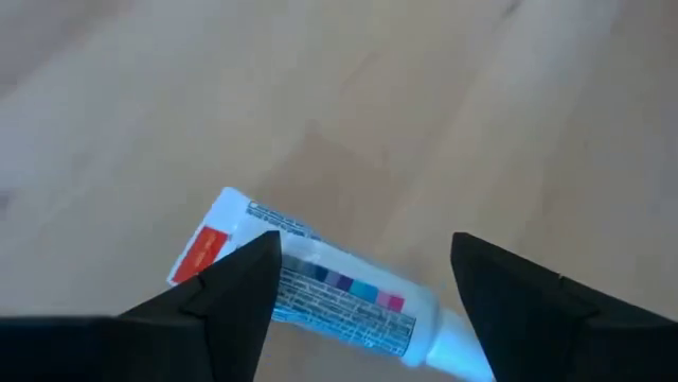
For the tool tip to get to the white travel tube @ <339, 292>, move it 1.0 cm left, 0.9 cm down and 1.1 cm back.
